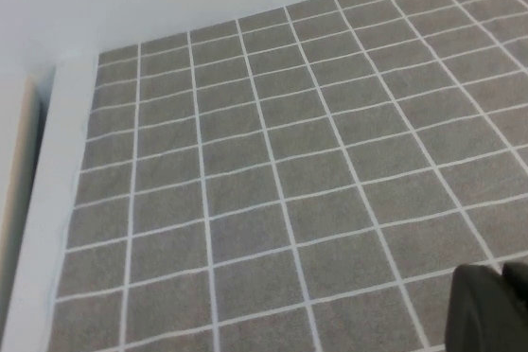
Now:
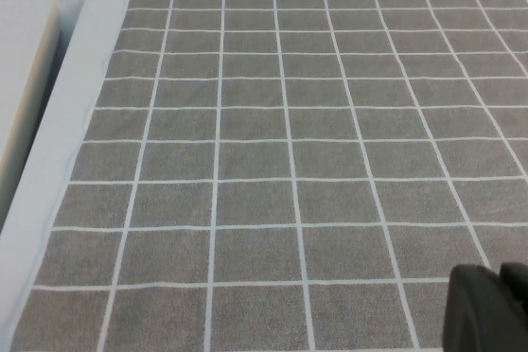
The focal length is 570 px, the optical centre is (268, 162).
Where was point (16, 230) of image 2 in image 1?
[22, 310]
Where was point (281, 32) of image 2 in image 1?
[249, 55]
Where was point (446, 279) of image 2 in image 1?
[446, 271]
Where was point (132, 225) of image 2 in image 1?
[131, 281]
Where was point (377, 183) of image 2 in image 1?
[364, 186]
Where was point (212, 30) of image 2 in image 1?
[182, 69]
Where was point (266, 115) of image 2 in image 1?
[246, 142]
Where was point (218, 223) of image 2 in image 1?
[215, 261]
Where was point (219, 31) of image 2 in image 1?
[189, 68]
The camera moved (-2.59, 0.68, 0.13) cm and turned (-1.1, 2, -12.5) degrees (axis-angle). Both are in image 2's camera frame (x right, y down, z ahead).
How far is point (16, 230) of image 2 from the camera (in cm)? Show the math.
Match in image 1: (22, 310)
Lens distortion: small
With the camera's turn undone = (22, 310) rotated by (1.1, -2, 12.5) degrees = (-26, 241)
Shift in x = -26 - 16 = -42 px
Pixels from centre = -26 - 268 = -294 px
Depth = (focal length · move right - pixels from centre · move ahead) / shift = (570 · (-2.59) - (-294) · 0.13) / (-42) = (-1476.3 - (-38.22)) / (-42) = -1438.08 / (-42) = 34.2 cm
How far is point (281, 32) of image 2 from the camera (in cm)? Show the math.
Match in image 1: (249, 55)
Lens distortion: small
With the camera's turn undone = (249, 55) rotated by (1.1, -2, 12.5) degrees = (254, 40)
Shift in x = 254 - 281 = -27 px
Pixels from centre = 254 - 268 = -14 px
Depth = (focal length · move right - pixels from centre · move ahead) / shift = (570 · (-2.59) - (-14) · 0.13) / (-27) = (-1476.3 - (-1.82)) / (-27) = -1474.48 / (-27) = 54.6 cm
